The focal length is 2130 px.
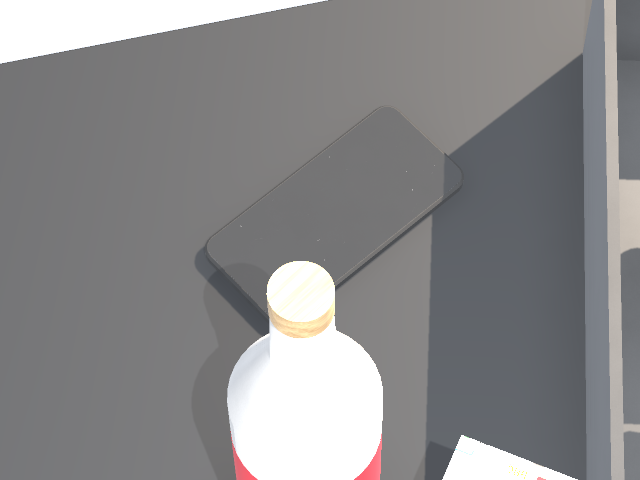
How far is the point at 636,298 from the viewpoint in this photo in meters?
1.26

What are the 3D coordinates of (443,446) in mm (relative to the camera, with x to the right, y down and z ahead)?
(71, 119, 1222)

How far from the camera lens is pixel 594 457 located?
1.17m

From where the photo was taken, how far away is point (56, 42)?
1.72 meters

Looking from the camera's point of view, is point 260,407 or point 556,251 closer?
point 260,407

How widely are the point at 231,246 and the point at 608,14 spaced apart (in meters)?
0.26

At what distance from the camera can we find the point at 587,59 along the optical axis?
4.297ft

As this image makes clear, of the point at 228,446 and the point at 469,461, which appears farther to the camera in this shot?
the point at 228,446

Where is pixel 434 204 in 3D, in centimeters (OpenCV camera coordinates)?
(6.9, -2.1, 128.7)

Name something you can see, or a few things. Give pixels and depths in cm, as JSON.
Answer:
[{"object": "phone", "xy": [338, 206], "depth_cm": 128.6}]

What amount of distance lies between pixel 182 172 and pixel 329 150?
0.299 ft

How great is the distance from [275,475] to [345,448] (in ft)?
0.13

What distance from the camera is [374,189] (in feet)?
4.24

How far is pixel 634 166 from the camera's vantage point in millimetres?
1303

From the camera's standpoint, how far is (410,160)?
1.30 metres

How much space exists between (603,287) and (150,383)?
273 mm

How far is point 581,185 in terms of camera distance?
51.20 inches

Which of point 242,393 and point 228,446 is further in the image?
point 228,446
